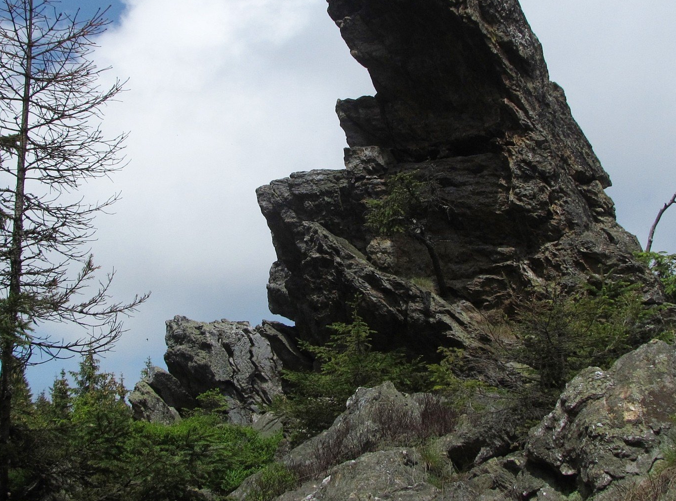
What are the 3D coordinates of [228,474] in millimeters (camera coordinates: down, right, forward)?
(4294, -2084, 13772)

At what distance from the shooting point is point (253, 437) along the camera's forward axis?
17680 millimetres

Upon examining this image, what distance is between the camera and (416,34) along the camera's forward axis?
23.7 metres

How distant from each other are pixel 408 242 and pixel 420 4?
7.71m

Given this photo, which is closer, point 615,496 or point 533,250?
point 615,496

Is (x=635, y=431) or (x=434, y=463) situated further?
(x=434, y=463)

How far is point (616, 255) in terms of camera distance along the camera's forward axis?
21305 mm

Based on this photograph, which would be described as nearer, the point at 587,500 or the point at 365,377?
the point at 587,500

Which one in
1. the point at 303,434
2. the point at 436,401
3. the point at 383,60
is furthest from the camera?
the point at 383,60

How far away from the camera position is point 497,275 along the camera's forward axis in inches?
872

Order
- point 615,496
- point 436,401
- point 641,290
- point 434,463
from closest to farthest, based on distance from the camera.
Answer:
point 615,496 → point 434,463 → point 436,401 → point 641,290

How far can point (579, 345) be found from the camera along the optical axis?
11.7 m

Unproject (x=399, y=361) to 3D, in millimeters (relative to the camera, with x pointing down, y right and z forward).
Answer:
(3122, 1739, 20016)

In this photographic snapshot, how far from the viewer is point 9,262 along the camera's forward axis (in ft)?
31.4

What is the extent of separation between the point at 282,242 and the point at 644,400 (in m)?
18.6

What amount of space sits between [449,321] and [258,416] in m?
8.89

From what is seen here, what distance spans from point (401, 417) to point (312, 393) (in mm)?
5054

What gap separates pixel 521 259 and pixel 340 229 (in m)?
6.22

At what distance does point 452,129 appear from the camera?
24226mm

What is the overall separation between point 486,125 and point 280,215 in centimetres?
779

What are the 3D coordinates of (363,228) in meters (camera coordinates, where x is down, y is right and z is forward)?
(-0.74, 0.87, 24.23)

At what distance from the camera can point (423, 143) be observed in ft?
81.4

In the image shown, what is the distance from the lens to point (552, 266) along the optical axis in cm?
2151
